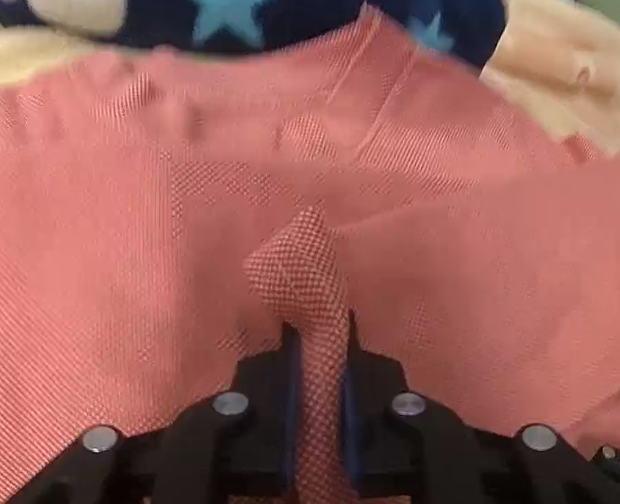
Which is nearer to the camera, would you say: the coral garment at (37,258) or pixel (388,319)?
coral garment at (37,258)

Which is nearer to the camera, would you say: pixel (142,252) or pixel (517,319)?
pixel (142,252)

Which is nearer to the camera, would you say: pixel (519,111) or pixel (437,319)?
pixel (437,319)

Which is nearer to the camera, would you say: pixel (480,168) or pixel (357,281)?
pixel (357,281)

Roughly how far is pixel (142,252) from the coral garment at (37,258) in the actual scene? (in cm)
3.5

